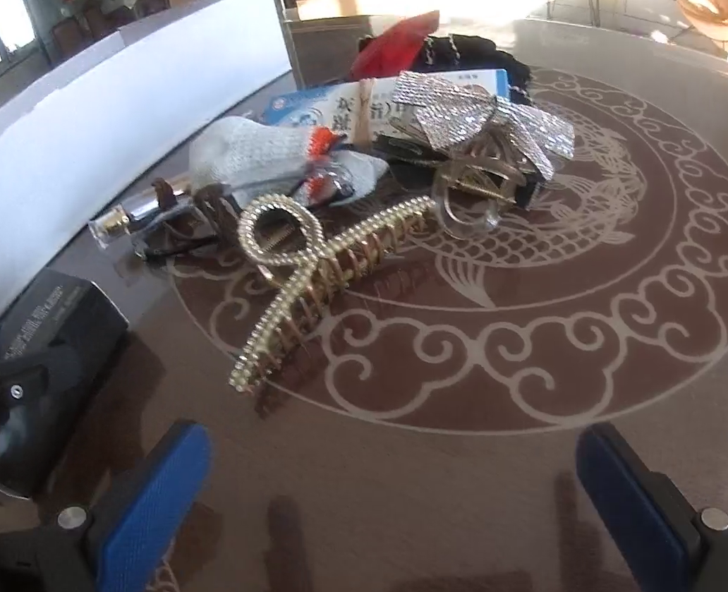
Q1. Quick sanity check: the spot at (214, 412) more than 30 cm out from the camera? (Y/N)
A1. N

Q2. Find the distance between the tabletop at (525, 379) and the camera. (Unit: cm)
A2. approximately 13.8 cm

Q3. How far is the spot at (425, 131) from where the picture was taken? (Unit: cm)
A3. approximately 17.0 cm

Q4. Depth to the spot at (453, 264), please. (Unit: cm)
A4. approximately 17.9 cm

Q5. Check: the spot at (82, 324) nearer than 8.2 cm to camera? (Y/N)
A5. N

